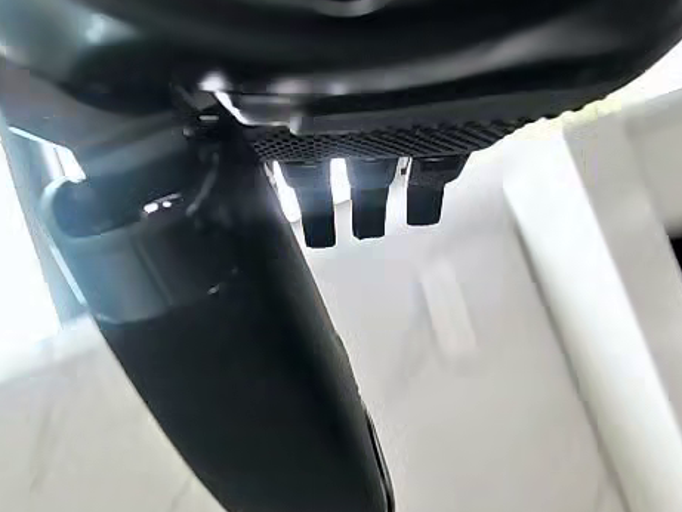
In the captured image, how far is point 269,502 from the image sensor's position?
84mm

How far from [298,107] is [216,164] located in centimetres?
1.4

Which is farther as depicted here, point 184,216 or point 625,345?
point 625,345

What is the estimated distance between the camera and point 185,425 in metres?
0.075

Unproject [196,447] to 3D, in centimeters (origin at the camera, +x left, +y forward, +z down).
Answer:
(2.6, 7.7, 3.5)

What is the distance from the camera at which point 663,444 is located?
42.3 cm

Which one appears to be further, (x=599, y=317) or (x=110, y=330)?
(x=599, y=317)

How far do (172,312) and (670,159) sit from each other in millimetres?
426

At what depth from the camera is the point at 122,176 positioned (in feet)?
0.198

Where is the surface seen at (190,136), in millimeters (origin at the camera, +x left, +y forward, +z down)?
(20, 60, -16)

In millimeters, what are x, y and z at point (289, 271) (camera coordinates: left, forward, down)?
(9, 72, 3)

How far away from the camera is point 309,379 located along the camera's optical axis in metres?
0.075

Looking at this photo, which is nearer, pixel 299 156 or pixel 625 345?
pixel 299 156

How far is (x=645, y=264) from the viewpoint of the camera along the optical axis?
35.3 cm

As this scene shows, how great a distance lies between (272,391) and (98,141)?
4.6 cm

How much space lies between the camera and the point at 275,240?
69 mm

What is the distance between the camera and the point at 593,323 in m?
0.518

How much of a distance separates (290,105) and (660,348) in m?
0.393

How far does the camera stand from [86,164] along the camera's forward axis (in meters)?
0.061

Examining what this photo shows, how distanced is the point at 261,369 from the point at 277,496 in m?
0.030

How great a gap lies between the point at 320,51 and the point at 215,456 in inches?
2.70
